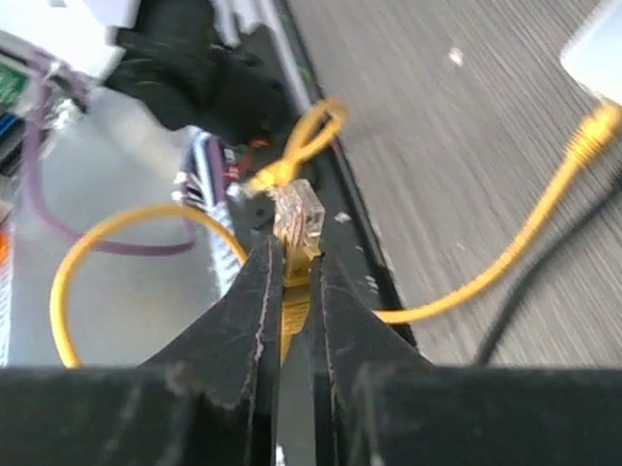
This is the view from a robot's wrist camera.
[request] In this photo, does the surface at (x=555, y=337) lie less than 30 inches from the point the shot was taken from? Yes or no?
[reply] yes
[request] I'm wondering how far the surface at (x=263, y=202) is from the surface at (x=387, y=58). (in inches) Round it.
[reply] Somewhere around 6 inches.
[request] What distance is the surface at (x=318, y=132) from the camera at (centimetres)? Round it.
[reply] I'd estimate 47 centimetres.
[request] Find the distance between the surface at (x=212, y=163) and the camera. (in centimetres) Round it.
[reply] It's about 54 centimetres away.
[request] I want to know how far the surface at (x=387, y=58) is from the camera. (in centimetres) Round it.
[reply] Looks like 45 centimetres.
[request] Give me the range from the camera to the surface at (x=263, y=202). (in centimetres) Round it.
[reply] Looks like 48 centimetres.
